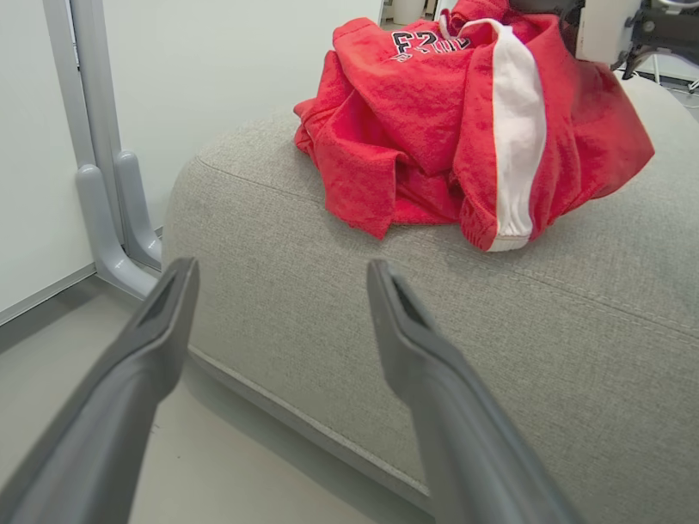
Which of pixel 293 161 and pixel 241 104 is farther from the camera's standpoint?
pixel 241 104

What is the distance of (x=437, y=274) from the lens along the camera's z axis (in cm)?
31.2

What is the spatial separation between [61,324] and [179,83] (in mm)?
431

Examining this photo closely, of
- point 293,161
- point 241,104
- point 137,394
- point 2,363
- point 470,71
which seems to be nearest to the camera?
point 137,394

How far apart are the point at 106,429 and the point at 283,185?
318 millimetres

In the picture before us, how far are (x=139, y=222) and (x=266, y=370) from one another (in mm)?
393

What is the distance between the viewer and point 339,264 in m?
0.33

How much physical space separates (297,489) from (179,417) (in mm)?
169

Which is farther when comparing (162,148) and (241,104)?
(241,104)

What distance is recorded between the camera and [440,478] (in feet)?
0.24

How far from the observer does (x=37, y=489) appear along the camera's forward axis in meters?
0.04

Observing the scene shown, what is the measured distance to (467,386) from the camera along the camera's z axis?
0.08 m

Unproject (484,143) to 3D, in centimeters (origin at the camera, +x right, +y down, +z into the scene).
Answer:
(8.1, -7.3, 27.5)

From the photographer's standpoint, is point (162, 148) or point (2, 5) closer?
point (2, 5)

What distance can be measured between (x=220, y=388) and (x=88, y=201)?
1.076 ft

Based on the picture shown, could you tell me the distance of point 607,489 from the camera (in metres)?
0.30

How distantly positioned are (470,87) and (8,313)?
608 mm

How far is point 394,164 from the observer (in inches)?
11.58

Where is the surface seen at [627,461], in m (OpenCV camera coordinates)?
(0.171, 0.125, 0.293)

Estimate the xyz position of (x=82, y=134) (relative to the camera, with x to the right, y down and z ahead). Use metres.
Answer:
(-0.363, -0.176, 0.519)

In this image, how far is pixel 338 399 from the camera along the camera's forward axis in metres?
0.38

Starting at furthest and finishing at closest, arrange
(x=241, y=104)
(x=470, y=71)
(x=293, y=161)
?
(x=241, y=104)
(x=293, y=161)
(x=470, y=71)

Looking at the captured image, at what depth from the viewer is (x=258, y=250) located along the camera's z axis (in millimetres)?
358
